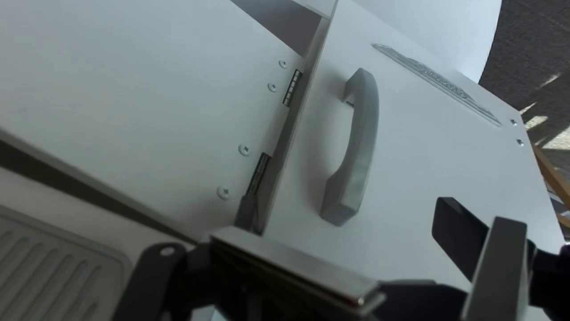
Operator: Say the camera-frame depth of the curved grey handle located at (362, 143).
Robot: 16.7 cm
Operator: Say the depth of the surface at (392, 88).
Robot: 27.5 cm
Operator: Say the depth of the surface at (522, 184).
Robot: 28.3 cm
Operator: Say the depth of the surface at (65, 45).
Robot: 16.0 cm
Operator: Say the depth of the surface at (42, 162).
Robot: 14.3 cm
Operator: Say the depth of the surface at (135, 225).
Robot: 14.5 cm
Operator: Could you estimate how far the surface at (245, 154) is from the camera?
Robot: 18.7 cm
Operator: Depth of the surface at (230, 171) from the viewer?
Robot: 17.7 cm
